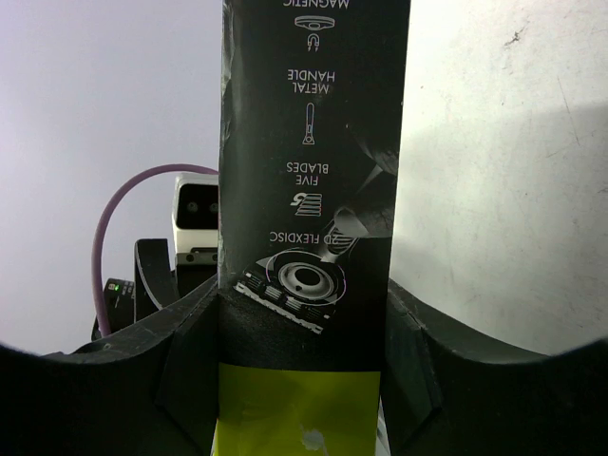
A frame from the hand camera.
Operator: Is the spot at pixel (x=215, y=255) or the spot at pixel (x=117, y=85) the nearer one?
Robot: the spot at pixel (x=215, y=255)
Operator: Is the spot at pixel (x=370, y=237) or the spot at pixel (x=123, y=132) the nearer one?
Robot: the spot at pixel (x=370, y=237)
Operator: Is the spot at pixel (x=455, y=66) or the spot at pixel (x=428, y=337) the nearer one?
Robot: the spot at pixel (x=428, y=337)
Operator: what depth is the spot at pixel (x=286, y=252) at
In mm, please. Roughly is fine.
Robot: 112 mm
Operator: Distance from the spot at pixel (x=455, y=66) to the spot at pixel (x=215, y=255) (mm)? Roughly is fine.
Robot: 253 mm
